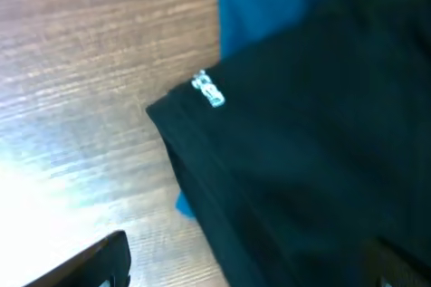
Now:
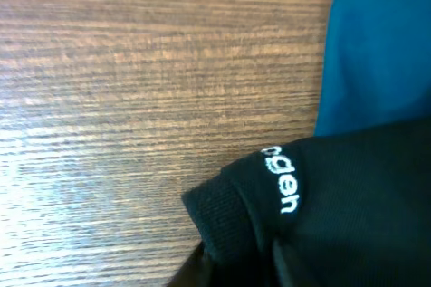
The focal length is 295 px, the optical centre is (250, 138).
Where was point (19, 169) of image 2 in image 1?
[37, 119]
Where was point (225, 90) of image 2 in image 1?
[157, 42]
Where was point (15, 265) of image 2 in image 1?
[52, 175]
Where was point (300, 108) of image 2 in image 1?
[208, 44]
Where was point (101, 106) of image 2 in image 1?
[78, 69]
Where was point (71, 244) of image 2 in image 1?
[82, 157]
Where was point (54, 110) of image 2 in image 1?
[48, 77]
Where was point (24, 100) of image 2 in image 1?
[27, 74]
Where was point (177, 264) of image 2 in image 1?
[150, 156]
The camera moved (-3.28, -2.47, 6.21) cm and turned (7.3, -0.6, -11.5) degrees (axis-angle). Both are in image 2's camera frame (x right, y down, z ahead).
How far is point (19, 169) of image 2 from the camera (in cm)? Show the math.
Same point in image 1: (37, 119)
Lens distortion: small
With the camera's turn undone = (37, 119) rotated by (-7.3, 0.6, 11.5) degrees = (48, 115)
Disparity in y = 115 - 169 = -54 px
Pixels from centre = 115 - 138 = -23 px
Depth = (focal length * move down - pixels from centre * move ahead) / disparity = (295 * (-2.47) - (-23) * 6.21) / (-54) = (-728.65 - (-142.83)) / (-54) = -585.82 / (-54) = 10.8 cm
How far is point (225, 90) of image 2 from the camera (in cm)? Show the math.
Same point in image 1: (157, 42)
Lens distortion: small
With the camera's turn undone = (157, 42) rotated by (-7.3, 0.6, 11.5) degrees = (180, 67)
Disparity in x = 180 - 225 = -45 px
Pixels from centre = 180 - 250 = -70 px
Depth = (focal length * move right - pixels from centre * move ahead) / disparity = (295 * (-3.28) - (-70) * 6.21) / (-45) = (-967.6 - (-434.7)) / (-45) = -532.9 / (-45) = 11.8 cm
